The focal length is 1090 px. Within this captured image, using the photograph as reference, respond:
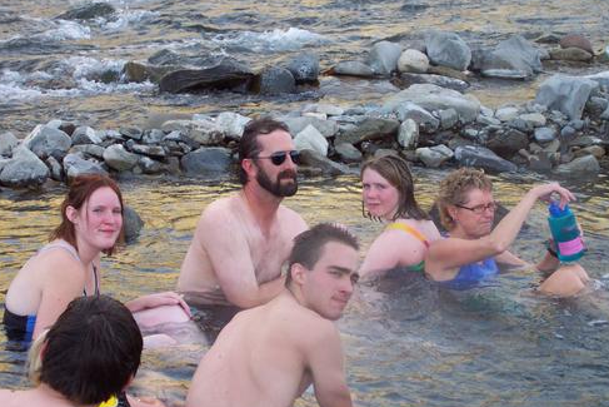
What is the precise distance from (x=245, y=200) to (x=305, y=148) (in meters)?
4.21

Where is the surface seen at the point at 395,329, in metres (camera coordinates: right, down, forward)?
(0.59, 0.81, 7.04)

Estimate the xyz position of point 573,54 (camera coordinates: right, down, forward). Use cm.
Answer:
(383, -212, 1550)

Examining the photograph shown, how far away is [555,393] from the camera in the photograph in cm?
602

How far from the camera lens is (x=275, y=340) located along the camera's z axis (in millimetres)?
4926

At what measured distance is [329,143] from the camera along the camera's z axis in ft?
38.2

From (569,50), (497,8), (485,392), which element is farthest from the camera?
(497,8)

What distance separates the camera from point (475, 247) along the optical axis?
23.8 feet

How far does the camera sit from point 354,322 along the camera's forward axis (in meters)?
7.16

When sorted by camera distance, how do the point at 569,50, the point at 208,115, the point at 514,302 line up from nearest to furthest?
1. the point at 514,302
2. the point at 208,115
3. the point at 569,50

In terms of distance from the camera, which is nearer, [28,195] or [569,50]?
[28,195]

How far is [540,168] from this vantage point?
11376mm

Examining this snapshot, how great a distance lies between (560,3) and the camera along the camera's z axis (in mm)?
19883

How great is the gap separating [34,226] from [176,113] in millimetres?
3623

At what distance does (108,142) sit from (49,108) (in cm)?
233

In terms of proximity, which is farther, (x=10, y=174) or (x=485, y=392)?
(x=10, y=174)

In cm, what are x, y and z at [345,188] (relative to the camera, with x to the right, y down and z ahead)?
(40, -14, 1046)

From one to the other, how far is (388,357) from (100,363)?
284 cm

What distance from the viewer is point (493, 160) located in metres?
11.3

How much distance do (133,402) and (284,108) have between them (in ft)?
26.3

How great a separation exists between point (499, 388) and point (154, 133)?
6.17 metres

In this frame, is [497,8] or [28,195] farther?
[497,8]

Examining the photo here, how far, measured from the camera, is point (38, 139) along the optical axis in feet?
35.9
